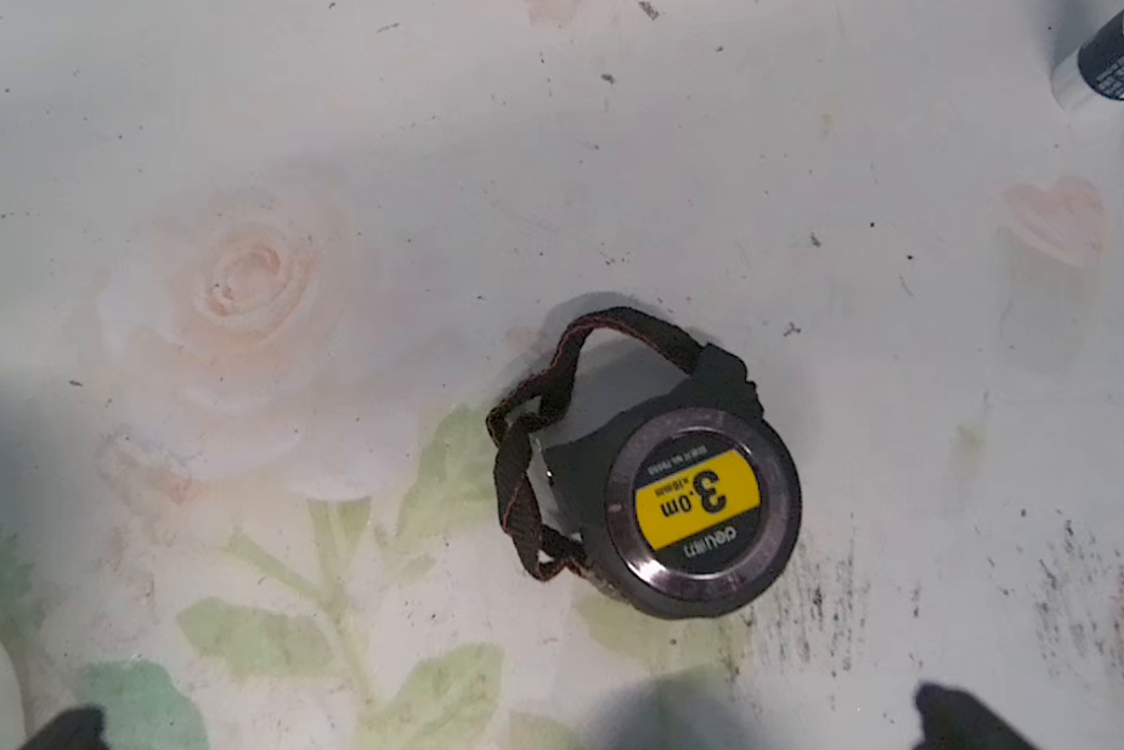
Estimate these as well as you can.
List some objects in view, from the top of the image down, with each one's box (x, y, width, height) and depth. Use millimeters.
black cord: [486, 306, 216, 275], 267 mm
tape measure: [487, 308, 315, 311], 224 mm
yellow object: [634, 450, 127, 102], 225 mm

